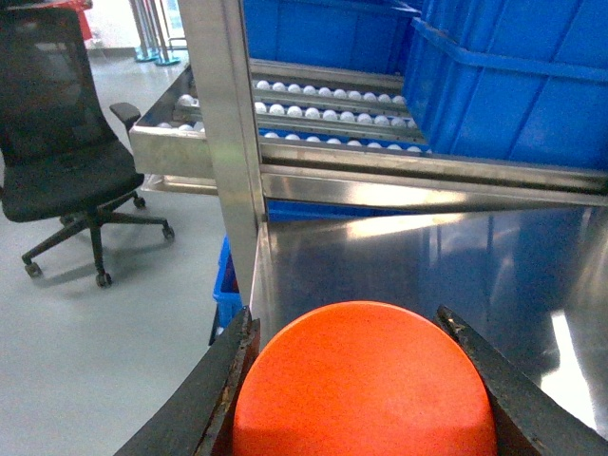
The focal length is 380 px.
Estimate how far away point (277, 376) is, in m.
0.069
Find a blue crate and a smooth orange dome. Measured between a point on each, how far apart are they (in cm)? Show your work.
Blue crate: at (480, 104), depth ~ 59.9 cm
Smooth orange dome: at (364, 379), depth ~ 6.7 cm
Offset across the image ~ 34.6 cm
Depth offset = 59.9 - 6.7 = 53.2 cm
Distance = sqrt(offset across the image**2 + depth offset**2) = sqrt(34.6**2 + 53.2**2) = 63.5 cm
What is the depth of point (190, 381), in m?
0.071
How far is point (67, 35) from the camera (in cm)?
149.0
